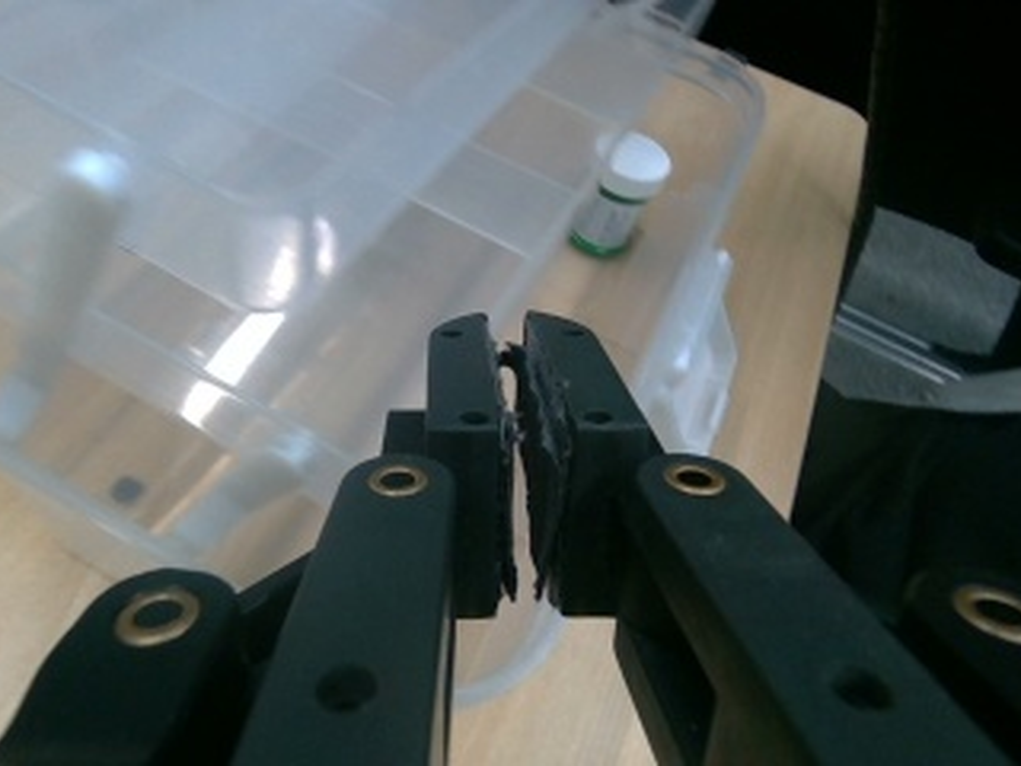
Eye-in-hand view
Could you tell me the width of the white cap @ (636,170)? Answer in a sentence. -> The physical width of the white cap @ (636,170) comes out to 1.1 in.
